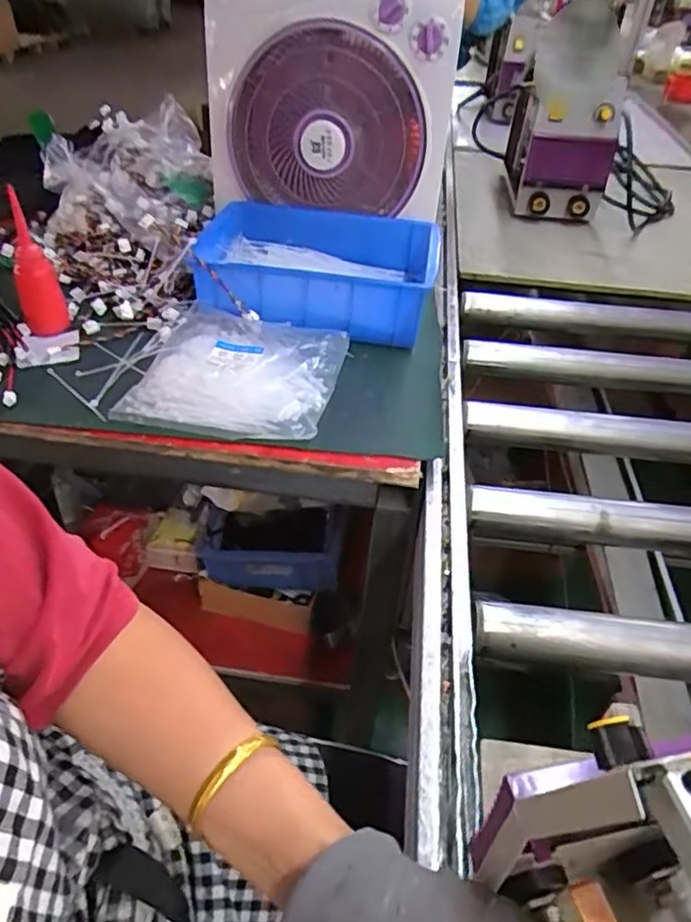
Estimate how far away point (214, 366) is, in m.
0.678
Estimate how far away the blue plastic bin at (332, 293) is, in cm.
81.4
